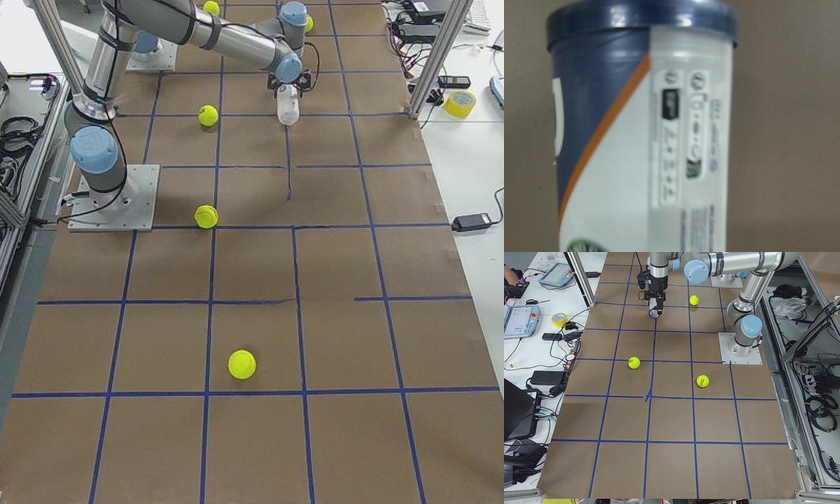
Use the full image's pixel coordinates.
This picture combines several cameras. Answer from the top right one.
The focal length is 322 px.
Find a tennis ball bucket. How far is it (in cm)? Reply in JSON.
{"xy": [645, 159], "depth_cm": 10.5}
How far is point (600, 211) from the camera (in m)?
0.11
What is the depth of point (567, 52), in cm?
11.2
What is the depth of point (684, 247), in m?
0.11
